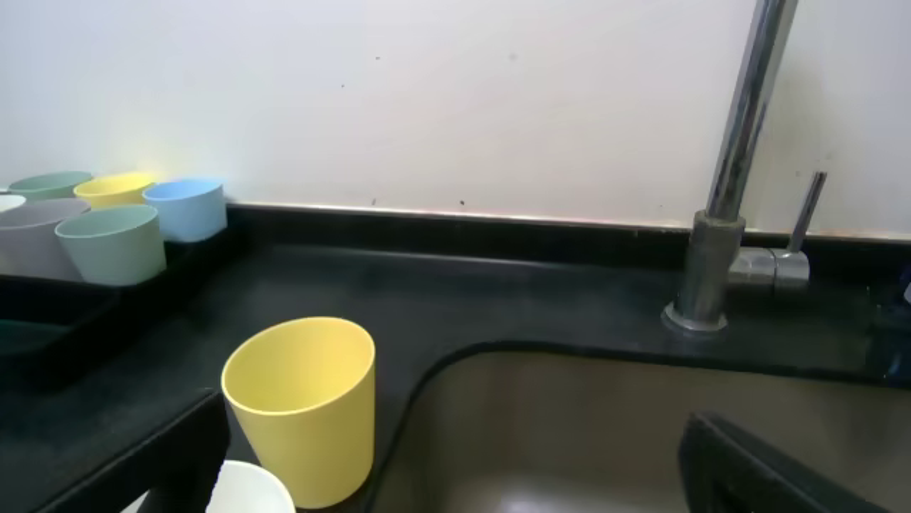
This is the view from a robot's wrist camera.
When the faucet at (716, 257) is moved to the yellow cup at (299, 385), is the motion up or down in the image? down
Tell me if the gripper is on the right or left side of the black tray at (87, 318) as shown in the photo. right
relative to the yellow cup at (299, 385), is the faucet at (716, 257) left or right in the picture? right
